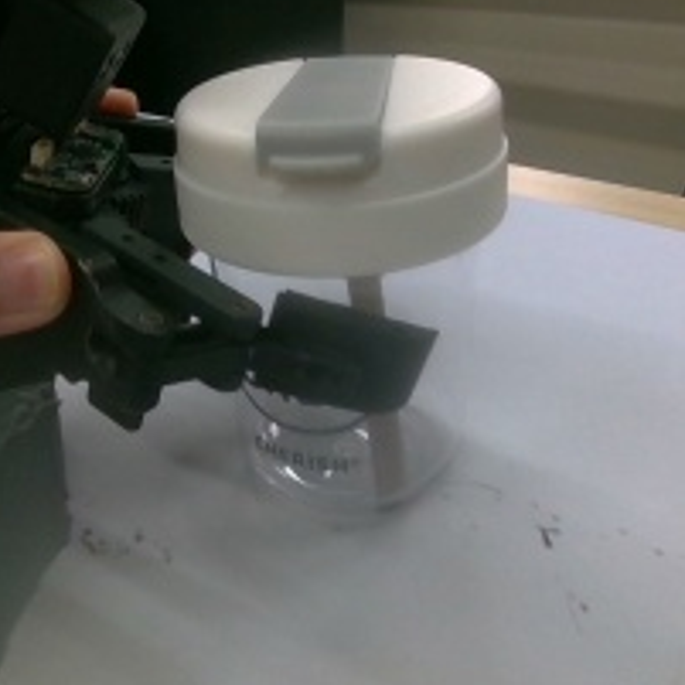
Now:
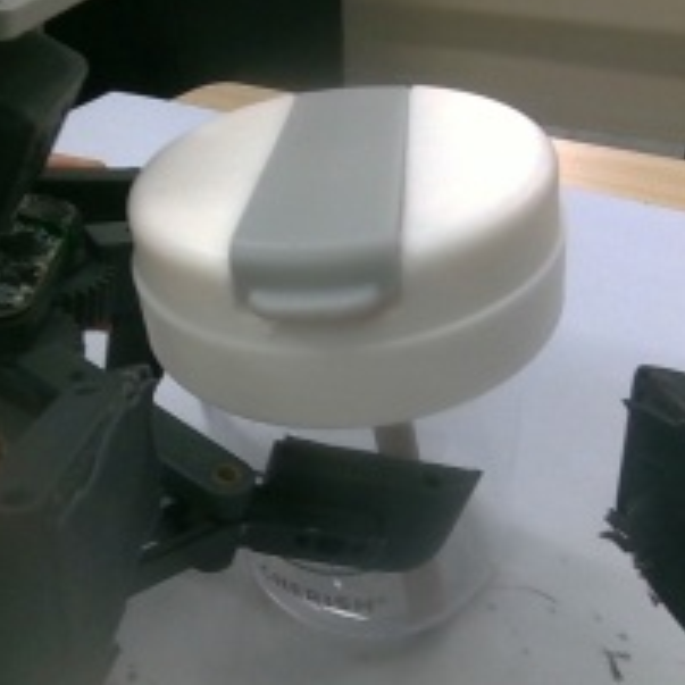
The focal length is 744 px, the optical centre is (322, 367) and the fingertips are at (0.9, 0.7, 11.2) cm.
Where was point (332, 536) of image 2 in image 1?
[319, 363]
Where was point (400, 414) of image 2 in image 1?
[373, 264]
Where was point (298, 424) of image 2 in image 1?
[296, 272]
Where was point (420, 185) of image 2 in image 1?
[399, 96]
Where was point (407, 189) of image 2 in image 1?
[389, 96]
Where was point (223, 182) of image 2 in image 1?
[252, 95]
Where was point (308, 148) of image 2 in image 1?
[315, 81]
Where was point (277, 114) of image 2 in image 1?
[293, 65]
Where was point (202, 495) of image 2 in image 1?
[222, 318]
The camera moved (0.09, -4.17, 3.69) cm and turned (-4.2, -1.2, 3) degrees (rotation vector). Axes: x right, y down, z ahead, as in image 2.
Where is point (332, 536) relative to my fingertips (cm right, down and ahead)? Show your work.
Same point in image 1: (319, 363)
Lens distortion: small
Corrected for the turn = (319, 363) rotated by (4.2, 1.2, -3) degrees = (333, 308)
Parallax in y = 308 - 536 = -228 px
Pixels from centre = 308 - 367 = -59 px
Depth = (focal length * move down - pixels from centre * move ahead) / parallax = (744 * (-4.17) - (-59) * 3.69) / (-228) = (-3102.48 - (-217.71)) / (-228) = -2884.77 / (-228) = 12.7 cm
Right of the camera = (x - centre x) * depth / focal length = (332 - 322) * 12.7 / 744 = 0.2 cm
Down from the camera = (y - centre y) * depth / focal length = (536 - 367) * 12.7 / 744 = 2.9 cm
Offset = (right, down, depth) - fingertips = (0.2, 2.9, 12.7) - (0.9, 0.7, 11.2) = (-0.7, 2.2, 1.5) cm
Between the fingers? no
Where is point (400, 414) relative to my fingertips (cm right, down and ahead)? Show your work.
Same point in image 1: (373, 264)
Lens distortion: small
Corrected for the turn = (373, 264) rotated by (4.2, 1.2, -3) degrees = (382, 205)
Parallax in y = 205 - 414 = -209 px
Pixels from centre = 205 - 367 = -162 px
Depth = (focal length * move down - pixels from centre * move ahead) / parallax = (744 * (-4.17) - (-162) * 3.69) / (-209) = (-3102.48 - (-597.78)) / (-209) = -2504.7 / (-209) = 12.0 cm
Right of the camera = (x - centre x) * depth / focal length = (400 - 322) * 12.0 / 744 = 1.3 cm
Down from the camera = (y - centre y) * depth / focal length = (414 - 367) * 12.0 / 744 = 0.8 cm
Offset = (right, down, depth) - fingertips = (1.3, 0.8, 12.0) - (0.9, 0.7, 11.2) = (0.4, 0.1, 0.8) cm
Between the fingers? maybe
